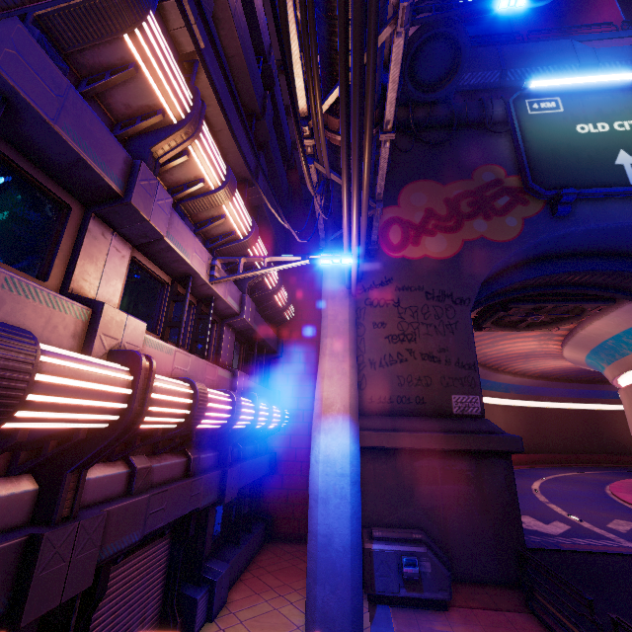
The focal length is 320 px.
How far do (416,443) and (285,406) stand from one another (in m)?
5.67

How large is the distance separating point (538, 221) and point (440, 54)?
24.5 ft

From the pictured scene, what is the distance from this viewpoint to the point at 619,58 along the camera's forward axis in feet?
56.2

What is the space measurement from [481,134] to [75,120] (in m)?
16.3

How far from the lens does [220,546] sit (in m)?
8.88

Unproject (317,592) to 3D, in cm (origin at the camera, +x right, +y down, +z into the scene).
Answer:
(3, 558, 637)

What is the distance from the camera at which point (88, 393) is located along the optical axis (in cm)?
316

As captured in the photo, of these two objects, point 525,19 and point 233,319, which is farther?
point 525,19

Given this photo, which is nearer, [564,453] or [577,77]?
[577,77]

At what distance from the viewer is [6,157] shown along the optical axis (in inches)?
136

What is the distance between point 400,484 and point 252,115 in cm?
1356

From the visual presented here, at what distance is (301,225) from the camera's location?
1642 centimetres

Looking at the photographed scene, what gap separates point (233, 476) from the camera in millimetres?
8125

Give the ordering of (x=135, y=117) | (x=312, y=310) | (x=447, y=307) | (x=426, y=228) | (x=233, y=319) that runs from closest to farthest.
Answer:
(x=135, y=117), (x=233, y=319), (x=447, y=307), (x=426, y=228), (x=312, y=310)

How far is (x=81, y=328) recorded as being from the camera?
373 cm

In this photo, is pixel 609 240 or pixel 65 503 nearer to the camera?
pixel 65 503

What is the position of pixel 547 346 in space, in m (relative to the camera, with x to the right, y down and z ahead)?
(21.63, 2.81, 29.52)

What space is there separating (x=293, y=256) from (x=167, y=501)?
524cm

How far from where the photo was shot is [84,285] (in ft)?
14.0

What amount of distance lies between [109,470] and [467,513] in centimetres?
973

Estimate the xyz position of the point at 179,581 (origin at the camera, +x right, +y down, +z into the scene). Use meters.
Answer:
(-2.83, 5.48, 6.53)

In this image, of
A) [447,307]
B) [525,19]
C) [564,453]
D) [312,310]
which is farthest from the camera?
[564,453]

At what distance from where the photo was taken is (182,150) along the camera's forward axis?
18.6 ft
